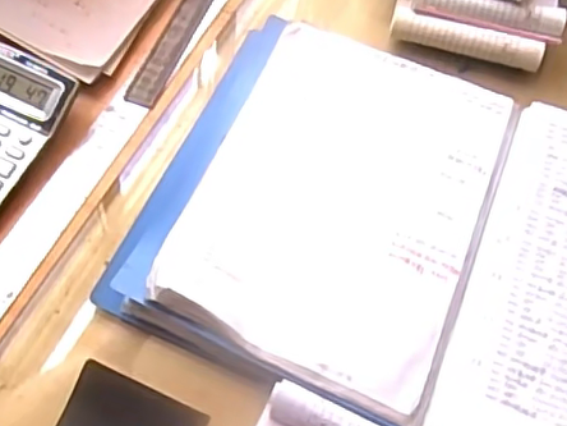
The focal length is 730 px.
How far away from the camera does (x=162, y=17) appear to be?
2.310 feet

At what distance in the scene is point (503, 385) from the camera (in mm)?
525

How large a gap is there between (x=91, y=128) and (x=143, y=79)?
0.069 meters

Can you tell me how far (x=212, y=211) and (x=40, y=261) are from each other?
144mm

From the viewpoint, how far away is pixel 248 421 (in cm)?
50.9

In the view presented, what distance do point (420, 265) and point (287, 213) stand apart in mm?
109

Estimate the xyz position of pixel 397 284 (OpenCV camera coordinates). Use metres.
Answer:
(0.084, 0.053, 0.560)

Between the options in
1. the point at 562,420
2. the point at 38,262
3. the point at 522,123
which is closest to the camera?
the point at 562,420

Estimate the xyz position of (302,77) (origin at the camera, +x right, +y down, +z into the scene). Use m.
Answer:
(0.016, -0.121, 0.651)

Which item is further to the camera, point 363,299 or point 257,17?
point 257,17

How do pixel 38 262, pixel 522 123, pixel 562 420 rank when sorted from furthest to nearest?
pixel 522 123 → pixel 38 262 → pixel 562 420

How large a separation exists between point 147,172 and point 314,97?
161mm

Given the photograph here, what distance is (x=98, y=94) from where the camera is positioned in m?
0.650

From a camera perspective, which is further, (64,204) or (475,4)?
(475,4)

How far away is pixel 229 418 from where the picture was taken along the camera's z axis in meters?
0.510

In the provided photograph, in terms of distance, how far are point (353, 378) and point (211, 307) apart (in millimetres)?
109

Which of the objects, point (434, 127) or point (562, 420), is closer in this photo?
point (562, 420)

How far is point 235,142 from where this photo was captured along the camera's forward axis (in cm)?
61.3

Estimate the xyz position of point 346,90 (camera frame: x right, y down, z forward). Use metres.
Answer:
(0.055, -0.109, 0.651)

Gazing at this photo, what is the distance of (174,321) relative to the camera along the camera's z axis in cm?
52.2

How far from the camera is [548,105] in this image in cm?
64.4

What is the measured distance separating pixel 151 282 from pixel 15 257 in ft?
0.424

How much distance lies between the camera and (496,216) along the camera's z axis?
591 mm
